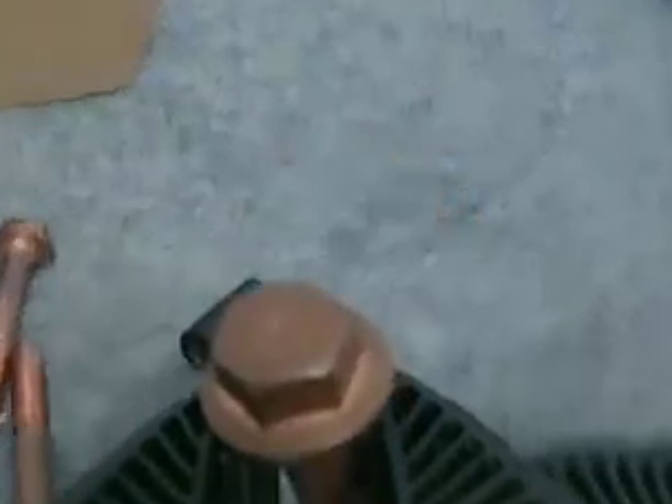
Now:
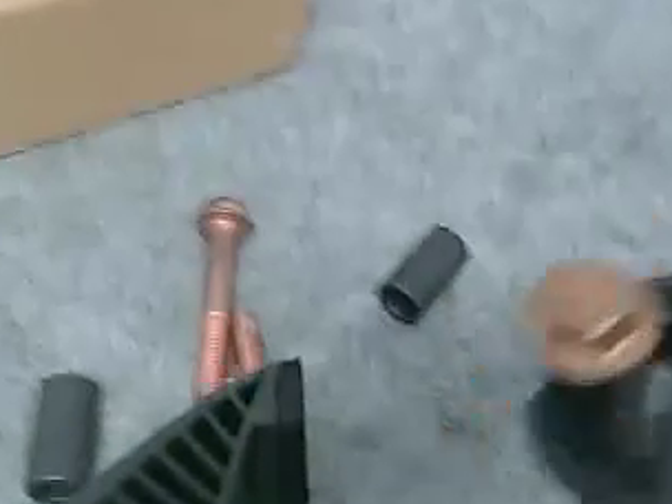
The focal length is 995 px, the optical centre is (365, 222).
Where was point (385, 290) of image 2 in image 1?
[189, 341]
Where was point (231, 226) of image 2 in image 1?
[29, 251]
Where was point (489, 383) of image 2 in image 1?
hidden
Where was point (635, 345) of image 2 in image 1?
moved
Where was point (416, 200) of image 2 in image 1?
[233, 250]
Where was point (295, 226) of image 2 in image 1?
[100, 260]
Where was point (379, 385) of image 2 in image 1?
hidden
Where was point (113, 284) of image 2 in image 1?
out of view
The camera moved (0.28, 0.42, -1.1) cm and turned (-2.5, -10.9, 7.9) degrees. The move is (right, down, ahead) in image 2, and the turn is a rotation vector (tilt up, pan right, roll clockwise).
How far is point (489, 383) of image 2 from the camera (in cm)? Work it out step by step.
Same point in image 1: hidden, so can't triangulate
Estimated depth ≈ 33.7 cm
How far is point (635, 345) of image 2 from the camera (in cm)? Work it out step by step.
Same point in image 1: it moved, so can't triangulate
Estimated depth ≈ 14.7 cm
